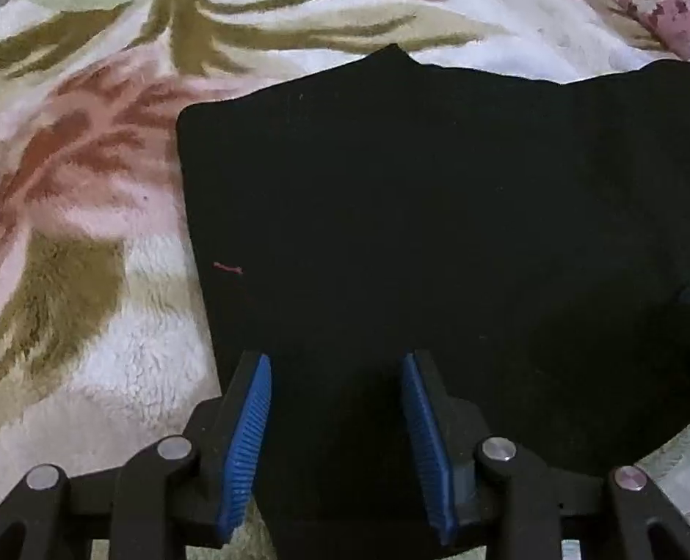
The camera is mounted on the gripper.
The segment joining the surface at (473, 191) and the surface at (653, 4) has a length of 16 in.
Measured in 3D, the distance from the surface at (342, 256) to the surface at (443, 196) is 2 in.
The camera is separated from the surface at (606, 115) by 8 in.
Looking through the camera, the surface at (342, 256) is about 6 in away.
